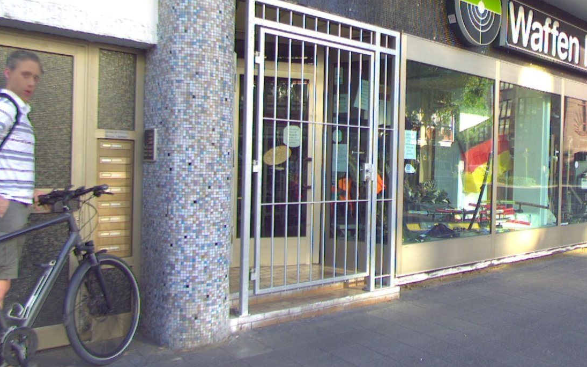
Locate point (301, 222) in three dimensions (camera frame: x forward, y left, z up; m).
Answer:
(4.87, -0.09, -0.34)

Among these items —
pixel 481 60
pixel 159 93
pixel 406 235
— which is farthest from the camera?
pixel 481 60

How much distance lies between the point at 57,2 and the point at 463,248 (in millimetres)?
4608

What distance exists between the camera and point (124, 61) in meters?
4.36

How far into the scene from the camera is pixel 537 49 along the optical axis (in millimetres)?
6599

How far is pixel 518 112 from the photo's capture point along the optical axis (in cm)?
795

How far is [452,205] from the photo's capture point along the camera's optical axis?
7485 millimetres

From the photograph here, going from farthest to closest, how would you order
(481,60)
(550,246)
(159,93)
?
1. (550,246)
2. (481,60)
3. (159,93)

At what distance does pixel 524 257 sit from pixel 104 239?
567 centimetres

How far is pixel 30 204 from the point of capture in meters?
3.65

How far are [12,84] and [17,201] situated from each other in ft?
2.33

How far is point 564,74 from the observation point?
7.39 meters

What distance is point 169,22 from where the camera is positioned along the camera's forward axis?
4114 mm

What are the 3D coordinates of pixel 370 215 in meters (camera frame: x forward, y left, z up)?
(5.19, -0.76, -0.31)

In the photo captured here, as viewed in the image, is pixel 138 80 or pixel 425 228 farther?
pixel 425 228

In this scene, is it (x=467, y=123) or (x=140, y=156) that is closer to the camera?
(x=140, y=156)

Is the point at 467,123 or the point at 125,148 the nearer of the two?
the point at 125,148

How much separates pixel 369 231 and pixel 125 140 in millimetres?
2333

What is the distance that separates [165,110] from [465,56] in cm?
361

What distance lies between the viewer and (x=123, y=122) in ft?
14.4

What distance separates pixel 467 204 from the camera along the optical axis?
758 centimetres

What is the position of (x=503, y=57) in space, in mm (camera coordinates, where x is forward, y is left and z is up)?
(6480, -2695, 1549)

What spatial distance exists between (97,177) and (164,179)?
53cm
